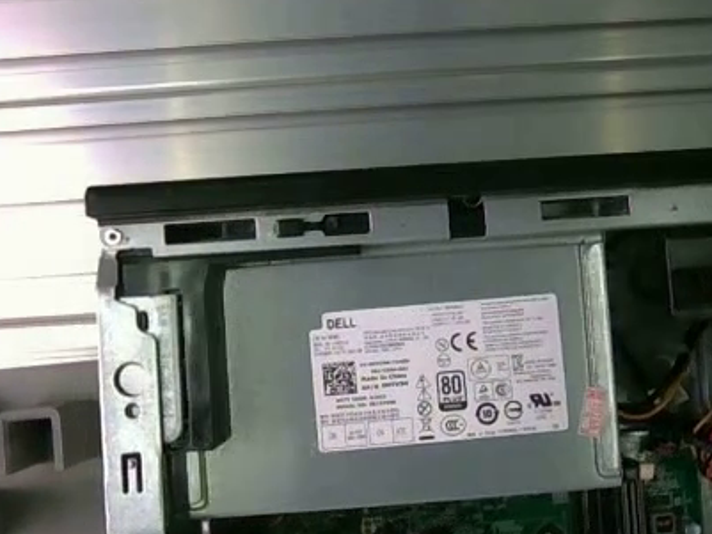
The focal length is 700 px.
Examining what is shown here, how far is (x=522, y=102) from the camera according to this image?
1.258 feet

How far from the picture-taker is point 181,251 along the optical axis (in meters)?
0.207

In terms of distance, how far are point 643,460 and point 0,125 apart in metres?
0.380

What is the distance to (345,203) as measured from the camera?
0.683 feet

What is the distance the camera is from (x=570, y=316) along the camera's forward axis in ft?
0.709

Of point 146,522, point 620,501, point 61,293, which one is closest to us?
point 146,522

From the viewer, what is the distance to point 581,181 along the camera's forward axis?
0.209 m

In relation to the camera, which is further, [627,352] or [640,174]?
[627,352]

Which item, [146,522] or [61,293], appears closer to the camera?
[146,522]

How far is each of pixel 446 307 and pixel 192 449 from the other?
0.087 meters

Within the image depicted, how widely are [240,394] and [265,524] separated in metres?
0.159

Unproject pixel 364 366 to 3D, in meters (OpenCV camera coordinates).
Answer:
(0.003, 0.031, 0.214)

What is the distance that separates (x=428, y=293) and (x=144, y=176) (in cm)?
21.9

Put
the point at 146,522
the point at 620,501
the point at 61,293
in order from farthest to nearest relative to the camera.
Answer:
the point at 61,293, the point at 620,501, the point at 146,522

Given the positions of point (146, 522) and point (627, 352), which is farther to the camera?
point (627, 352)

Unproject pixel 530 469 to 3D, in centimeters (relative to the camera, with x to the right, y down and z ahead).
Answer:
(5.4, 6.2, 21.2)

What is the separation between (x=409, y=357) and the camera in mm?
215

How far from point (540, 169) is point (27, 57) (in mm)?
303

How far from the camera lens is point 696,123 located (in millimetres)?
383

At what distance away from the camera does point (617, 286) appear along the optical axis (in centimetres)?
36.7

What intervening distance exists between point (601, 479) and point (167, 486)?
0.130 metres

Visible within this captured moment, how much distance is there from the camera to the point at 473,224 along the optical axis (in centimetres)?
20.9

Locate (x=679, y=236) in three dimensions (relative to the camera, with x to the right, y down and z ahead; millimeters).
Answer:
(102, -9, 219)
